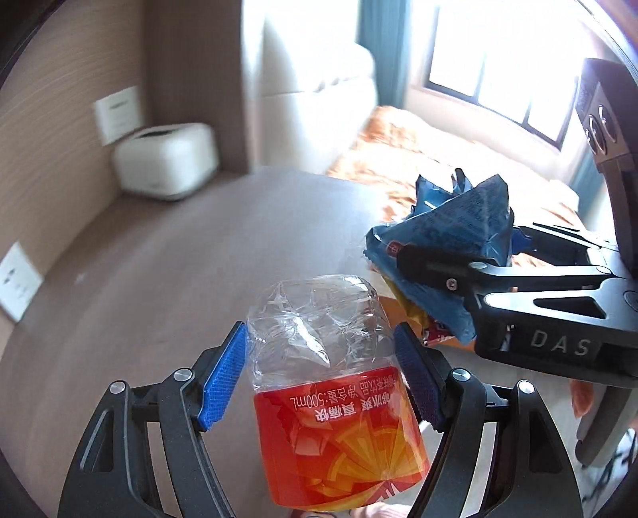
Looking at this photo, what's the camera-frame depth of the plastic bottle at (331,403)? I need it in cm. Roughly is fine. 8 cm
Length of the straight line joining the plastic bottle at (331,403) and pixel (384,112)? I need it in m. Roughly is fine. 1.79 m
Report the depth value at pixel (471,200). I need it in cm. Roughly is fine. 10 cm
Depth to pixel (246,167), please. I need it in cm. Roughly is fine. 36 cm
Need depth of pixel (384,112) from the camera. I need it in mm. 1416 mm
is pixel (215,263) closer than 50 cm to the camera yes
